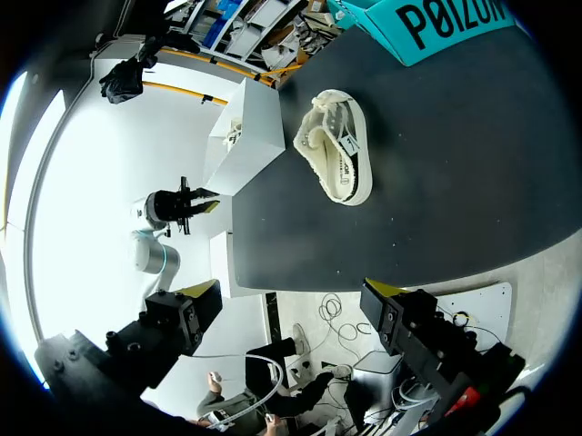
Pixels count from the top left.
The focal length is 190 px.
I'm checking: the surface at (x=196, y=159) further than 860 mm from the camera?
A. No B. Yes
B
I'm checking: the surface at (x=316, y=367) further than 510 mm from the camera?
A. Yes B. No
A
I'm checking: the surface at (x=425, y=128) further than 100 mm from the camera?
A. No B. Yes
B
